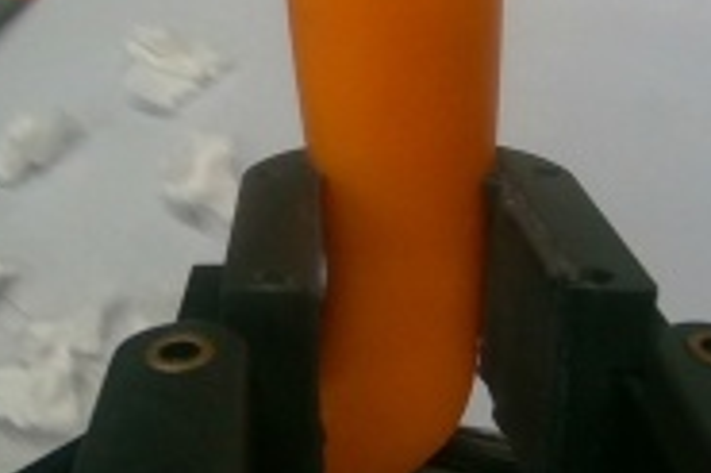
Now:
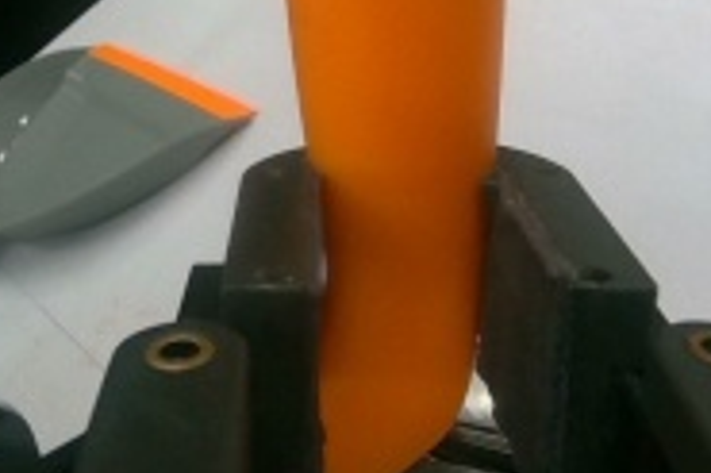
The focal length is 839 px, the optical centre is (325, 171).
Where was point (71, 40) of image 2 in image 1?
out of view
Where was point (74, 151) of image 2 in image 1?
out of view
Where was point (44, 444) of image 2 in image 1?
out of view
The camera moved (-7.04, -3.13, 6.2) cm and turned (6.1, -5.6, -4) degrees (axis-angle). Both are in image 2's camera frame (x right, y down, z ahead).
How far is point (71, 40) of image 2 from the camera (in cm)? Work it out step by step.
In image 1: out of view, so can't triangulate
Depth ≈ 58.1 cm
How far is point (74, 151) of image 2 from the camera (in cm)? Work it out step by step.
In image 1: out of view, so can't triangulate
Depth ≈ 47.8 cm
